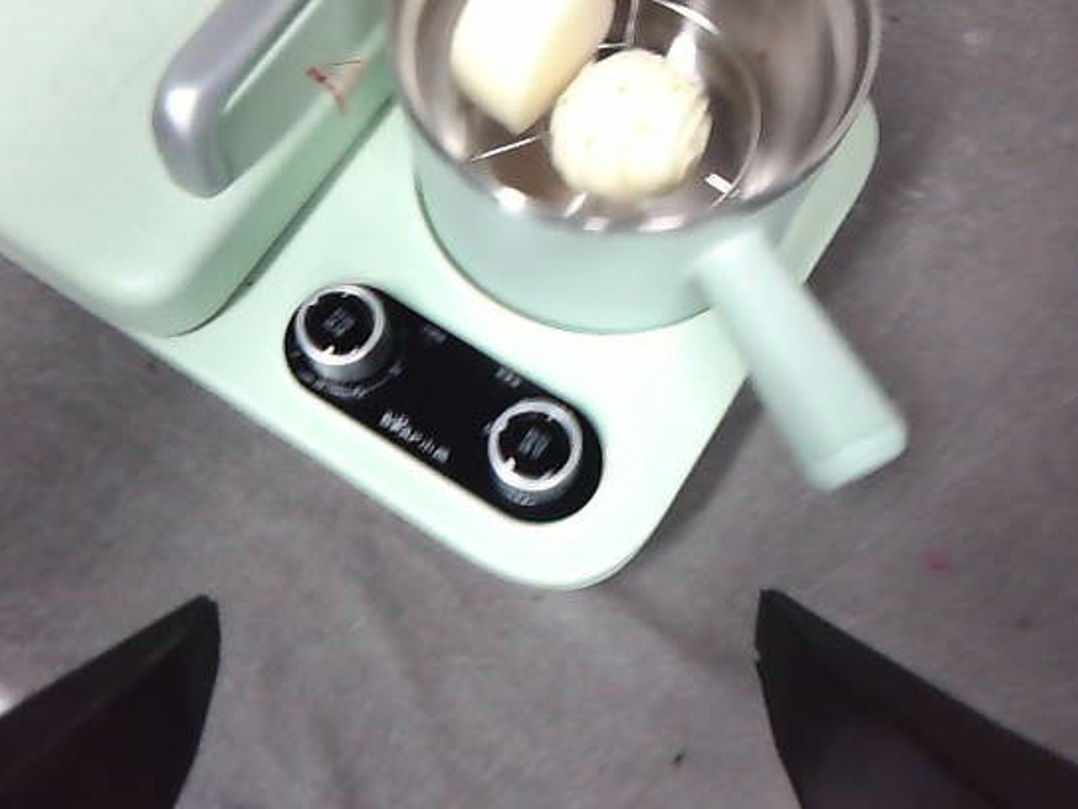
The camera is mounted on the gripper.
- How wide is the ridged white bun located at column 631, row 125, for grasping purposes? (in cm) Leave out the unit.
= 5.2
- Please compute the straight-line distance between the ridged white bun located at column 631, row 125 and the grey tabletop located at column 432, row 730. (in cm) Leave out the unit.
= 23.7
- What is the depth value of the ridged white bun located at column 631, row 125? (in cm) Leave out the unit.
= 29.4
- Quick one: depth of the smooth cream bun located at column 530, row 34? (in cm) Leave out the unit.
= 29.9
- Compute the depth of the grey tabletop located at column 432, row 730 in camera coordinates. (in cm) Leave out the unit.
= 35.2
